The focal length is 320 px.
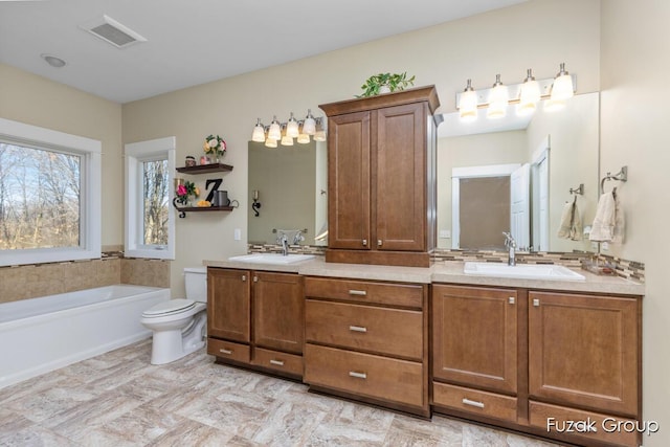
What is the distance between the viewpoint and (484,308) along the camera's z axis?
68.7 inches

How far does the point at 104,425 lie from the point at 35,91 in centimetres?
320

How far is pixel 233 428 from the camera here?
1819 mm

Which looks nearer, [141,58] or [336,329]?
[336,329]

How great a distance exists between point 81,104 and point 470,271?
4.26 meters

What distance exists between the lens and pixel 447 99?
2.39 meters

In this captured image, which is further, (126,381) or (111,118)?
(111,118)

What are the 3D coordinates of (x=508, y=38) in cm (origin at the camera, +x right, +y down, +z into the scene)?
(120, -129, 222)

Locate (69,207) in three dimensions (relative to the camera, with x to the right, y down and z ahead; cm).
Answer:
(-295, -17, 356)

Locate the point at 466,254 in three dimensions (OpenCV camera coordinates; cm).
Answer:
(95, 23, 231)

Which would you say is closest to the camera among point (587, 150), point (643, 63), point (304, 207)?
point (643, 63)

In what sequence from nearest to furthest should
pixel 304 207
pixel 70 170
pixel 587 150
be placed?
pixel 587 150, pixel 304 207, pixel 70 170

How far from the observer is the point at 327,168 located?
2549 millimetres

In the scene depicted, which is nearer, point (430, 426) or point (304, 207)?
point (430, 426)

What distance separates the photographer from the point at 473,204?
2.30 m

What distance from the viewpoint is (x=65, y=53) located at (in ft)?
9.07

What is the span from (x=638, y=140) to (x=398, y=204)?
1243 mm

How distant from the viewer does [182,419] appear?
191 cm

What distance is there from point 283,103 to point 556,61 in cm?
213

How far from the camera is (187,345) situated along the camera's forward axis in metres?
2.93

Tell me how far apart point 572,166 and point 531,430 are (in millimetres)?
1590

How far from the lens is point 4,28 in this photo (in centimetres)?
241

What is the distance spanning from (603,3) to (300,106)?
7.17 feet
